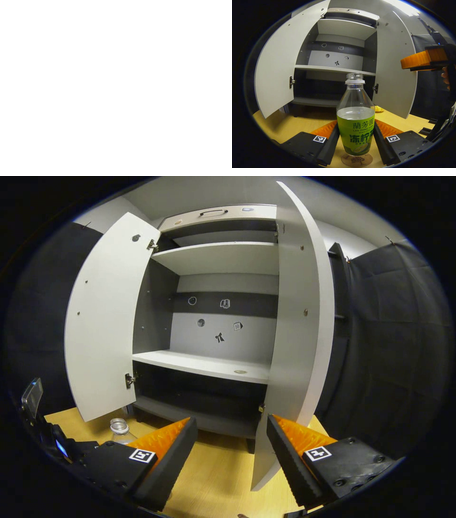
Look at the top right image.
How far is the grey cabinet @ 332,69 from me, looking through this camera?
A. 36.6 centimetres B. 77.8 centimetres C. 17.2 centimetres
A. 36.6 centimetres
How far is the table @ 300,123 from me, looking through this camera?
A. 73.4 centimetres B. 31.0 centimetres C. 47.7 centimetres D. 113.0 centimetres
B. 31.0 centimetres
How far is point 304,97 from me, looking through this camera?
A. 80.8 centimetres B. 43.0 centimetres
B. 43.0 centimetres
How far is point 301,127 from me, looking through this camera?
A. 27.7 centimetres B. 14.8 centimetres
A. 27.7 centimetres
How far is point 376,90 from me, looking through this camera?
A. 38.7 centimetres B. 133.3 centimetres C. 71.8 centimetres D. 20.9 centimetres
A. 38.7 centimetres
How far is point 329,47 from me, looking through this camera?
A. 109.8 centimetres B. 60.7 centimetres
B. 60.7 centimetres
